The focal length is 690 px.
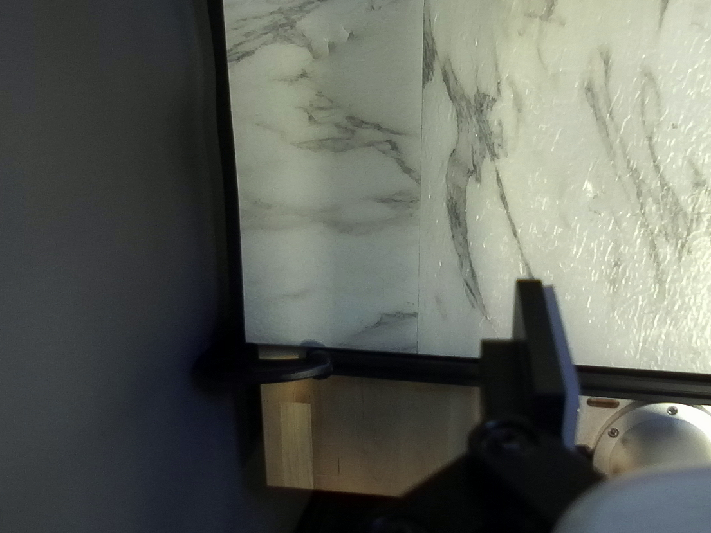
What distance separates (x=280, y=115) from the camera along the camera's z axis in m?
0.585

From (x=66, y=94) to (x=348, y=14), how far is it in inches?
8.45

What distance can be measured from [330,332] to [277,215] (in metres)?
0.113

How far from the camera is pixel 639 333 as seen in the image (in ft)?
1.874

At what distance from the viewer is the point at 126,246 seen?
0.515 metres

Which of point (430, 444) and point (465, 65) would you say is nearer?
point (465, 65)

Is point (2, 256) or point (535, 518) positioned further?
point (2, 256)

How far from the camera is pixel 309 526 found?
2.941 ft

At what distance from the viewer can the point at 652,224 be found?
1.781ft

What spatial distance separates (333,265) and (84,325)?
0.210 metres

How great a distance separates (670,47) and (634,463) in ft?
1.065

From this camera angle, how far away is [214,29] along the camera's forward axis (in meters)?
0.574

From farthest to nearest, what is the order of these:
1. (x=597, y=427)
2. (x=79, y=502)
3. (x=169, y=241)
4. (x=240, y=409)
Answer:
(x=240, y=409), (x=597, y=427), (x=169, y=241), (x=79, y=502)

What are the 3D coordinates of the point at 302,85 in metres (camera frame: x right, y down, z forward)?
(-0.040, -0.143, 0.574)

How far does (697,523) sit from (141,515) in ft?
1.840

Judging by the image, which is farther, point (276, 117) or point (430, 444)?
point (430, 444)

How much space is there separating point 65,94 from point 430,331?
32.8 cm

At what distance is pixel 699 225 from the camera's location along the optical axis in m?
0.534

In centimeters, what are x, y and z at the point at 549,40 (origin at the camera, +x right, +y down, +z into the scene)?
(14.7, -17.1, 52.2)

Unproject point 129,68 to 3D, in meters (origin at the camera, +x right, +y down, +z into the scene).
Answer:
(-0.149, -0.132, 0.503)

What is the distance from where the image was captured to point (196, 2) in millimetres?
571

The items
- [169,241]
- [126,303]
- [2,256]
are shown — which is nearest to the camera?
[2,256]

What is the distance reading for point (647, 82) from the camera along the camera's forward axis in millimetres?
514
